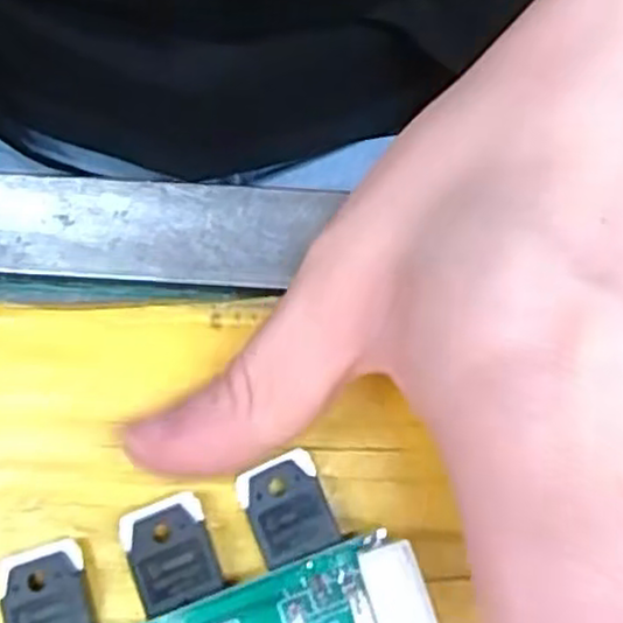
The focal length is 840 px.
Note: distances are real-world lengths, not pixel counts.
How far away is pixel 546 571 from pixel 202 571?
0.08 metres

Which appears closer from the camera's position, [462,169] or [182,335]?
[462,169]

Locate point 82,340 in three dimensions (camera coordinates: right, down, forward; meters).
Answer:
(-0.049, 0.006, 0.181)

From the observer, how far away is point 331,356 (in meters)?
0.15

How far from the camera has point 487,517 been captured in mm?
117

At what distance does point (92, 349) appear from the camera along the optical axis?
180mm

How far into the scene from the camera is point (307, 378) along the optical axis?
154 mm

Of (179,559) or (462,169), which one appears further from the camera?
(179,559)

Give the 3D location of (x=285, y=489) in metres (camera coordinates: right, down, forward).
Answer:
(-0.005, 0.034, 0.170)

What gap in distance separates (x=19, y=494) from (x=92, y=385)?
0.97 inches

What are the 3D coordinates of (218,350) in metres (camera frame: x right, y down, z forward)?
(-0.019, 0.008, 0.179)

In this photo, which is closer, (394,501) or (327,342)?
(327,342)

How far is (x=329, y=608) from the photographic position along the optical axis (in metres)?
0.16

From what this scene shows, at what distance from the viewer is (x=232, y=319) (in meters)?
0.18

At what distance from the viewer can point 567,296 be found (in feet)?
0.40

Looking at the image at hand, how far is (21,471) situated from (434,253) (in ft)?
0.32

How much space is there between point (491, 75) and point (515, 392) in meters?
0.06

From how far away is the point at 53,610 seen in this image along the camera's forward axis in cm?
16.4

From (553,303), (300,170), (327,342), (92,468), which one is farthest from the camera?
(300,170)

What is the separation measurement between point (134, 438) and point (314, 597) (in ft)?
0.14

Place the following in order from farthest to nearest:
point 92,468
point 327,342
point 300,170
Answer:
point 300,170
point 92,468
point 327,342

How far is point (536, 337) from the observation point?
0.397ft
